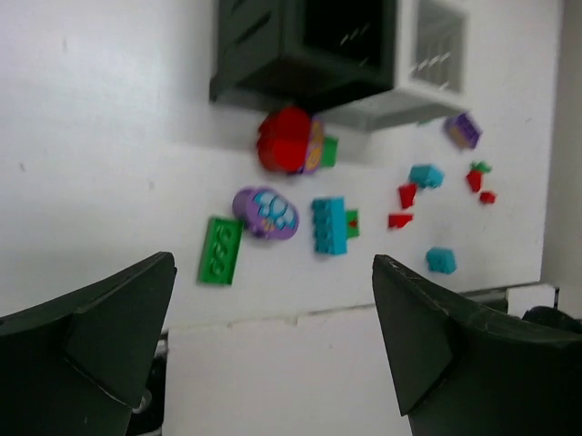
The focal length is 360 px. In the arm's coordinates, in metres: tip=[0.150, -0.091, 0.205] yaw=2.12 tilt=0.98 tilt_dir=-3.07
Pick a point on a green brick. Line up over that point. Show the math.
Green brick: pixel (225, 232)
Where the gripper would land: (152, 228)
Gap right in the picture ≈ 0.066 m
Gap up in the picture ≈ -0.005 m
Picture right, in the arm's axes = (cos(yaw), sin(yaw)) = (cos(2.12), sin(2.12)) = (-0.522, 0.853)
Picture up, in the arm's axes = (-sin(yaw), cos(yaw)) = (-0.853, -0.522)
Move = gap right × picture right + gap up × picture up = 0.066 × (-0.522, 0.853) + (-0.005) × (-0.853, -0.522) = (-0.030, 0.059) m
Goal = tip + move = (0.150, -0.091) + (-0.030, 0.059) = (0.120, -0.032) m
Distance to move = √((-0.030)² + 0.059²) = 0.066 m
Lined up before moving (within 0.02 m)? 0.066 ≥ 0.02, so no
